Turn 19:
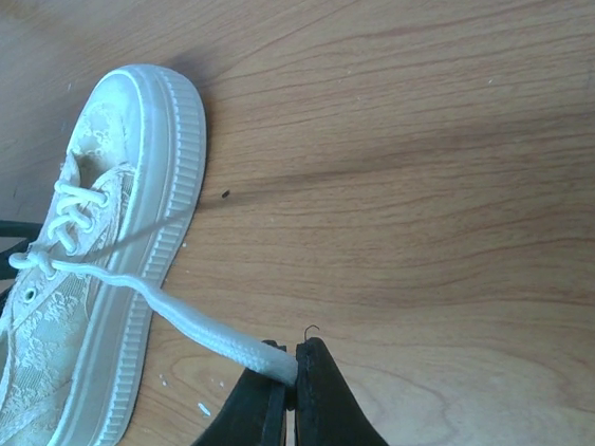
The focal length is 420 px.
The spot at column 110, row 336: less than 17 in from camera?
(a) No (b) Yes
(b)

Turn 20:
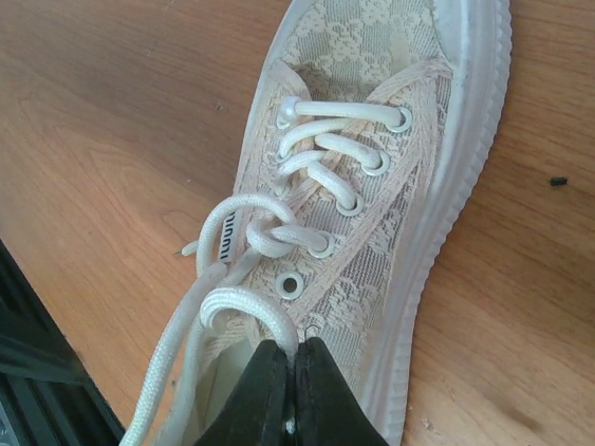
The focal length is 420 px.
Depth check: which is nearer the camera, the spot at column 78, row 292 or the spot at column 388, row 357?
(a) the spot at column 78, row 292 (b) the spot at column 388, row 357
(b)

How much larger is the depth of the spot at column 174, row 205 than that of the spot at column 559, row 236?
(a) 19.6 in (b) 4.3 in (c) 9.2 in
(b)

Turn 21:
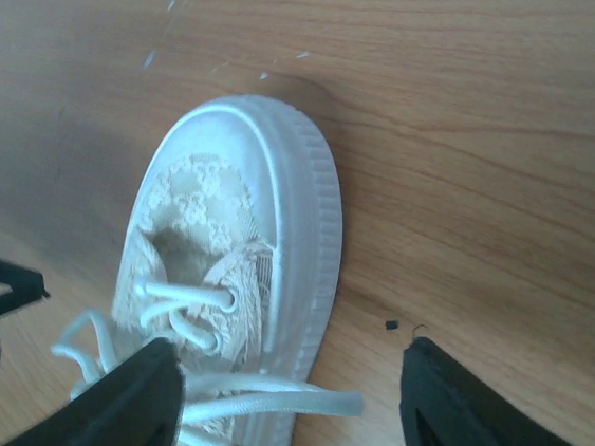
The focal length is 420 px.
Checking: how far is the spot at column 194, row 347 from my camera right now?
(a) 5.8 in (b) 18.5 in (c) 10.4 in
(a)

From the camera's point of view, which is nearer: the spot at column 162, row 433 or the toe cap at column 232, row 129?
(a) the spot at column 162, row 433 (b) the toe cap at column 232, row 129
(a)

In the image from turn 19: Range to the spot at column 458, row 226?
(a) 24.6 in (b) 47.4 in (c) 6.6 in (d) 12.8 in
(c)

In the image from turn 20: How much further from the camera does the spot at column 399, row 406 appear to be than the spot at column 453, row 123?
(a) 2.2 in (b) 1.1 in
(b)

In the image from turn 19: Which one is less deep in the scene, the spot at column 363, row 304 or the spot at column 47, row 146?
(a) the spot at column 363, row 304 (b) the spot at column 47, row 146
(a)

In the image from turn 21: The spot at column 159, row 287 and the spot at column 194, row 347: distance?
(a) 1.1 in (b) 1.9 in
(a)

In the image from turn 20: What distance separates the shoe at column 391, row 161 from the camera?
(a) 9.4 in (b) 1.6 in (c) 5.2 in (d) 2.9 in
(c)

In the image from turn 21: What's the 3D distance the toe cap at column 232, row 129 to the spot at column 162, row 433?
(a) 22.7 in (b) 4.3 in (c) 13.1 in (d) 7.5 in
(b)

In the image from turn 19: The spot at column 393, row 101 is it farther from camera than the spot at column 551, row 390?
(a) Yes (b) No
(a)

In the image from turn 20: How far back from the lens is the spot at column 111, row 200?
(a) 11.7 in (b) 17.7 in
(a)

